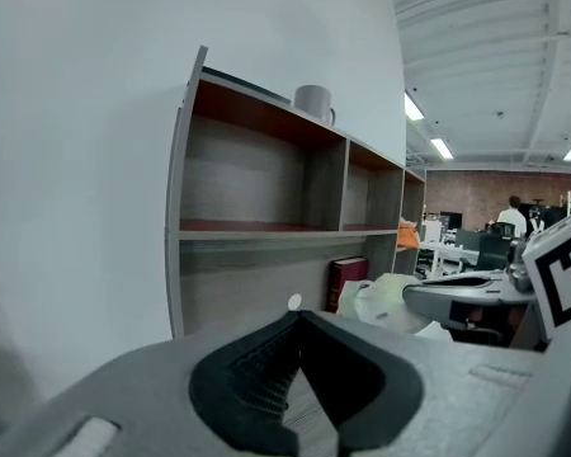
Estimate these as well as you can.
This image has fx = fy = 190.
From this vantage point, how far off is the spot at pixel (481,203)? Reply in plain English.

About 313.4 cm.

What's the distance from my viewpoint to the spot at pixel (152,136)? Reply in plain English.

I'd estimate 28.8 cm.

From the camera, how far is the spot at pixel (406,302)? Reply in plain English.

Maybe 16.7 cm.

Does the spot at pixel (184,251) or the spot at pixel (171,208) sit farther from the camera? Reply in plain English.

The spot at pixel (184,251), by depth.

Compare the depth of the spot at pixel (268,288) and the spot at pixel (198,149). Which is farther? Reply in plain English.

Looks like the spot at pixel (268,288).

Find the real distance, not the image one, between the spot at pixel (184,251) and the spot at pixel (152,136). Reply in plain English.

That's roughly 21.9 cm.

